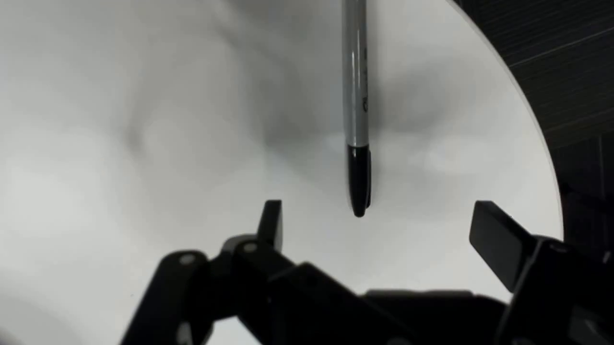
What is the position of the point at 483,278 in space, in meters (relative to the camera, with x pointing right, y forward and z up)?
(0.124, 0.251, -0.074)

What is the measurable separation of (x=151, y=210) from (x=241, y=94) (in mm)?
102

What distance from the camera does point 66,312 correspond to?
0.915ft

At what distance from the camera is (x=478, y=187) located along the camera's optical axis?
222 mm

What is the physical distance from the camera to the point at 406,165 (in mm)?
217

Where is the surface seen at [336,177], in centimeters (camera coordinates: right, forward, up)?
(1.8, 22.2, -0.2)

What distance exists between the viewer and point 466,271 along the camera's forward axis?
0.818ft

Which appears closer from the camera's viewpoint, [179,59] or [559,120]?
[179,59]

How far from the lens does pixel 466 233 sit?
9.33 inches

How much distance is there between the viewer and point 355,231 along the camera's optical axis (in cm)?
23.9

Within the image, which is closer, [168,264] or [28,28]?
[168,264]

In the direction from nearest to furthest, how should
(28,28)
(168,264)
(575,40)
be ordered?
(168,264)
(28,28)
(575,40)

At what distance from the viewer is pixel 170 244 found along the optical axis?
248 millimetres

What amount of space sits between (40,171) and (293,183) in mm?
161

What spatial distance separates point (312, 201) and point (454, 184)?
91mm

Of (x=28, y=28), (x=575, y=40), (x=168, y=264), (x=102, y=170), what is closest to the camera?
(x=168, y=264)

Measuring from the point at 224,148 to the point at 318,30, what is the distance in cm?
8.8

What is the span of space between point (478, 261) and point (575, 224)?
1131mm

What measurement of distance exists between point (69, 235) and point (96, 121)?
0.093m

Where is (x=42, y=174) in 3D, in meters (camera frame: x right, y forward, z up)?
(-0.170, 0.225, 0.000)

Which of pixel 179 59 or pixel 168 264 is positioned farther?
pixel 179 59

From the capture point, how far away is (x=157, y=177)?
0.225 metres

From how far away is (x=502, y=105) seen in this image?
200mm
